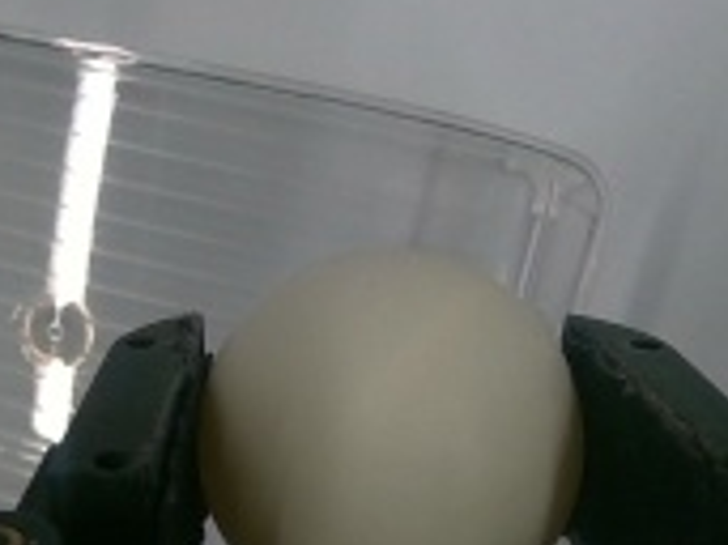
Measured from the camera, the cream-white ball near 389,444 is 7.1 centimeters away.
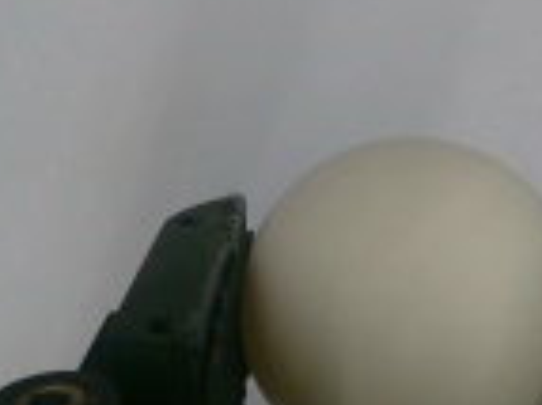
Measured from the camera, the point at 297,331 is 7.6 centimeters away.
